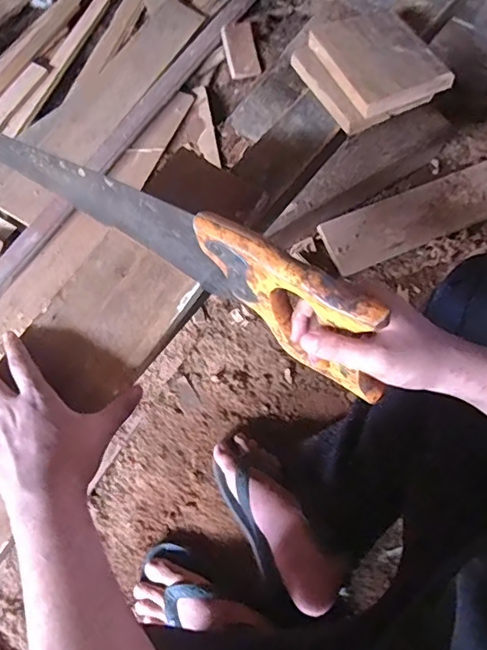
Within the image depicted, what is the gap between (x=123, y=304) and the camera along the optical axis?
0.50 meters

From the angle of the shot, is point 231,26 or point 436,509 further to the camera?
point 231,26

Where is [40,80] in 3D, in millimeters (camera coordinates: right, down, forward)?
(-394, -474, 980)

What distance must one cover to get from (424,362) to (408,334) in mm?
23

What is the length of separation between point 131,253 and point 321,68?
315 millimetres

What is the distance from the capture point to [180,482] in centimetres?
74.7

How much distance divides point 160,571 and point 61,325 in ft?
1.28

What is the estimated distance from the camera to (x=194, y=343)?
0.81 m

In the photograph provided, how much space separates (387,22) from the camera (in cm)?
61.3

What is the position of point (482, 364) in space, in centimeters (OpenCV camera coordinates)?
(17.3, 2.9, 37.7)

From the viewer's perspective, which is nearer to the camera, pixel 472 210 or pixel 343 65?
pixel 343 65

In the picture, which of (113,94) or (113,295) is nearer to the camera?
(113,295)

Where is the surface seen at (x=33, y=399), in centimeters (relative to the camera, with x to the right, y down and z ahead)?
(-18.0, 6.4, 43.1)

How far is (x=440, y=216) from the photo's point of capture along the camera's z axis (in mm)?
887

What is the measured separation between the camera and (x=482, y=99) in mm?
916

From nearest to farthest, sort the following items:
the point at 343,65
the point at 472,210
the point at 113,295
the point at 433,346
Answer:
the point at 433,346 → the point at 113,295 → the point at 343,65 → the point at 472,210

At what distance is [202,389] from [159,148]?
46.6 centimetres

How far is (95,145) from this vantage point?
939 millimetres

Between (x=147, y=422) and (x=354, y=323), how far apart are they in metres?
0.48

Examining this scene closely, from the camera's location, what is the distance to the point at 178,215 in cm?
43.8

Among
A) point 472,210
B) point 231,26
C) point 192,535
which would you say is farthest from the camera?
point 231,26

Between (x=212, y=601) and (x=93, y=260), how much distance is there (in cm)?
46.2

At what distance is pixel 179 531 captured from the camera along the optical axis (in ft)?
2.38
